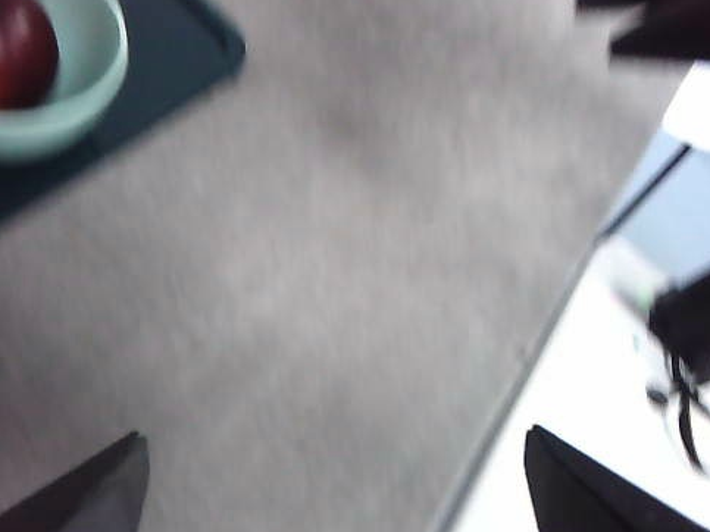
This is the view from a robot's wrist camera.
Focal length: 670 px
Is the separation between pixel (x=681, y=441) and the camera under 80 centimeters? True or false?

true

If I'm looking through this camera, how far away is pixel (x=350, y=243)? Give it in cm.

40.6

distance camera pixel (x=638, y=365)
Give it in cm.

46.6

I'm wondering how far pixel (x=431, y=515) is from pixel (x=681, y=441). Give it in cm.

20.6

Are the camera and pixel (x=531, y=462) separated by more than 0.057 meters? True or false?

true

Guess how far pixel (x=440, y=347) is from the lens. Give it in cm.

40.0

